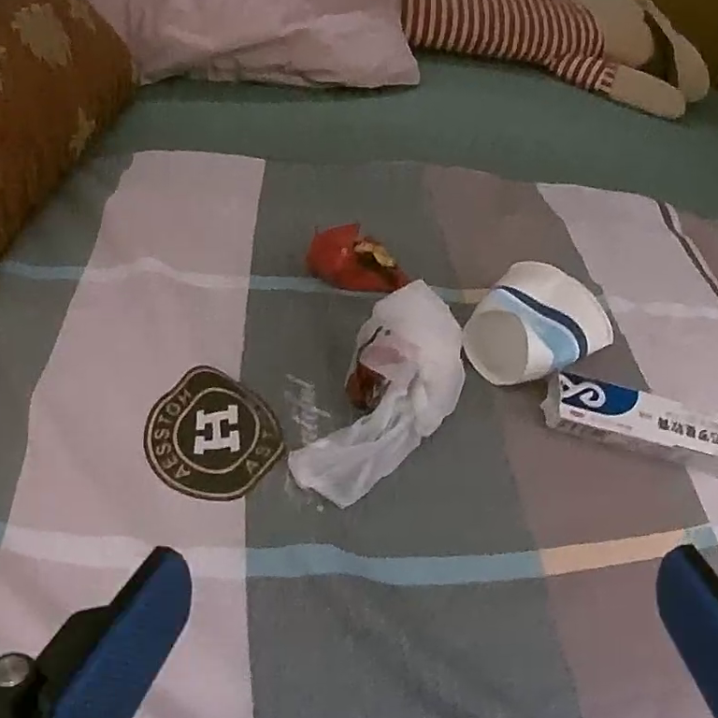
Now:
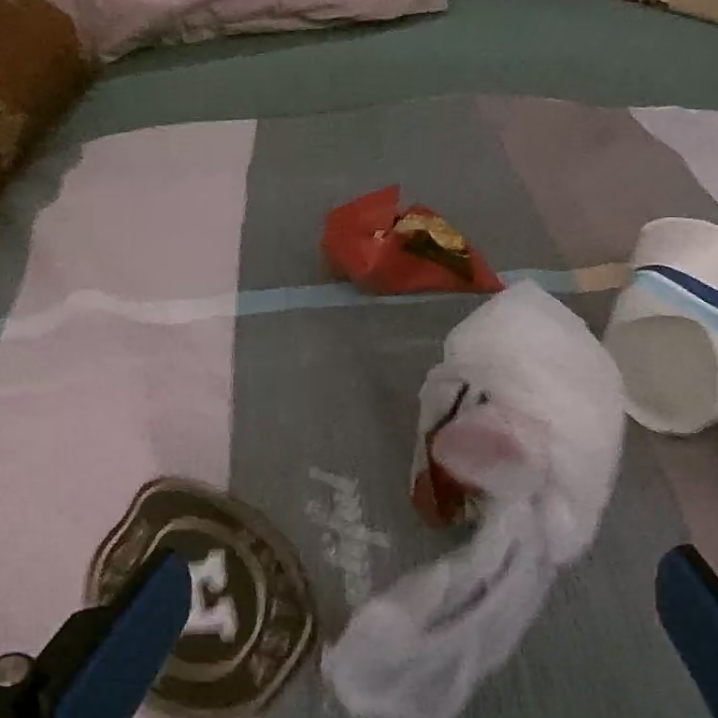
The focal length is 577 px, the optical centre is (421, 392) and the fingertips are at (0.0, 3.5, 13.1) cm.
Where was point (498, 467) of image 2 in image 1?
[391, 365]
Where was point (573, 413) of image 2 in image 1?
[433, 346]
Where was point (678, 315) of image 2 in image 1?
[507, 311]
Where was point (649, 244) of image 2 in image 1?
[508, 275]
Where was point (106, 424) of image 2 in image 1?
[163, 338]
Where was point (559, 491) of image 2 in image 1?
[422, 384]
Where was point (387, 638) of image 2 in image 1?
[325, 447]
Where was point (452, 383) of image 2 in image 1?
[374, 327]
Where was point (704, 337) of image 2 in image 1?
[521, 325]
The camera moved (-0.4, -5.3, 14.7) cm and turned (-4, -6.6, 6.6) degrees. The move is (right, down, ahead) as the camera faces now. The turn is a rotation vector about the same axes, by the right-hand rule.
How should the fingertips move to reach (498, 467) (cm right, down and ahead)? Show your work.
Same point in image 1: (391, 365)
Lens distortion: small
Without the rotation = (391, 365) rotated by (4, 6.6, -6.6) degrees = (452, 324)
Shift in y = 324 − 467 = -143 px
Pixels from centre = 324 − 392 = -68 px
Depth = (focal length × move down − pixels from centre × move ahead) / shift = (577 × (-5.3) − (-68) × 14.7) / (-143) = (-3058.1 − (-999.6)) / (-143) = -2058.5 / (-143) = 14.4 cm
Right of the camera = (x − centre x) × depth / focal length = (498 − 421) × 14.4 / 577 = 1.9 cm
Down from the camera = (y − centre y) × depth / focal length = (467 − 392) × 14.4 / 577 = 1.9 cm
Offset = (right, down, depth) − fingertips = (1.9, 1.9, 14.4) − (0.0, 3.5, 13.1) = (1.9, -1.6, 1.3) cm
If I closed now, would that point be between the fingertips? no
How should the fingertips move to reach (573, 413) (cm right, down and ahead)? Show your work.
Same point in image 1: (433, 346)
Lens distortion: small
Without the rotation = (433, 346) rotated by (4, 6.6, -6.6) degrees = (492, 300)
Shift in y = 300 − 413 = -113 px
Pixels from centre = 300 − 392 = -92 px
Depth = (focal length × move down − pixels from centre × move ahead) / shift = (577 × (-5.3) − (-92) × 14.7) / (-113) = (-3058.1 − (-1352.4)) / (-113) = -1705.7 / (-113) = 15.1 cm
Right of the camera = (x − centre x) × depth / focal length = (573 − 421) × 15.1 / 577 = 4.0 cm
Down from the camera = (y − centre y) × depth / focal length = (413 − 392) × 15.1 / 577 = 0.5 cm
Offset = (right, down, depth) − fingertips = (4.0, 0.5, 15.1) − (0.0, 3.5, 13.1) = (4.0, -3.0, 2.0) cm
If I closed now, would that point be between the fingertips? no
